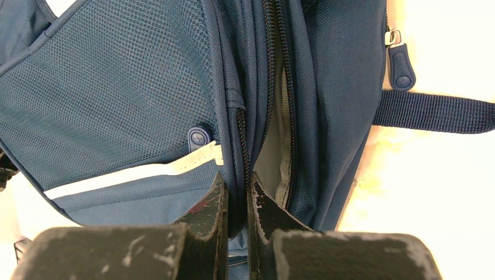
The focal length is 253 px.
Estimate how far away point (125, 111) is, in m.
0.154
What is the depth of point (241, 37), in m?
0.120
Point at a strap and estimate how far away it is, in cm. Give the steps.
Pixel: (434, 113)
Edge pixels: (433, 130), (437, 95)
Size in the image = √((437 - 433)² + (130 - 95)²) = 35 px
Real size ≈ 2.2 cm
Depth = focal length · real size / size in the image = 253 · 2.2 / 35 = 15.9 cm
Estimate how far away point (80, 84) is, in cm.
15.9
